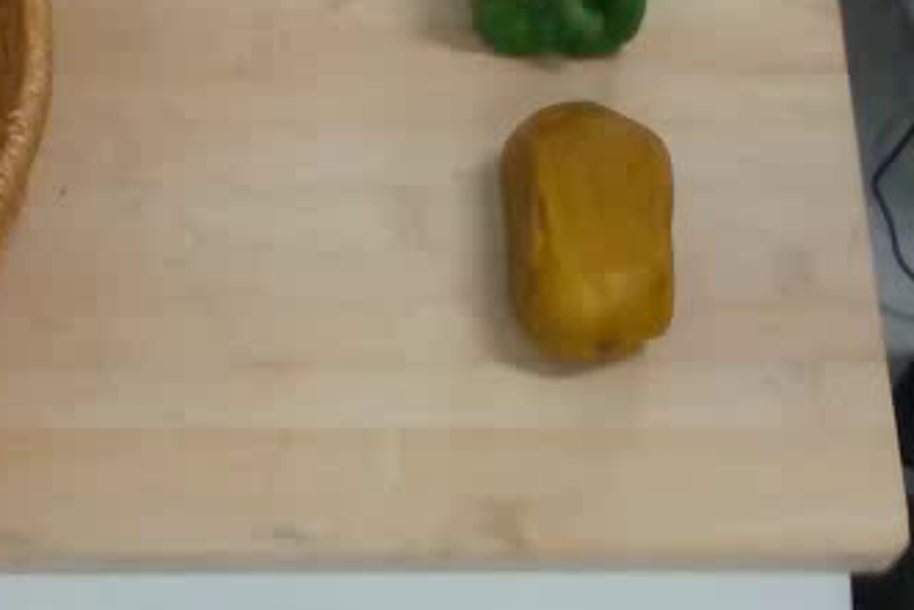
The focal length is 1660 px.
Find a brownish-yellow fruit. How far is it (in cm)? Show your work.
Location: (586, 175)
Opposite edges: (586, 103), (592, 362)
Size in pixels = √((592 − 586)² + (362 − 103)²) = 259 px
Physical size ≈ 8.6 cm
Distance from the camera = focal length × physical size / size in pixels = 1660 × 8.6 / 259 = 55.1 cm
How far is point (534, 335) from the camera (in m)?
0.548
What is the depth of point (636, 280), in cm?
53.2
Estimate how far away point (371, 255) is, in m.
0.574
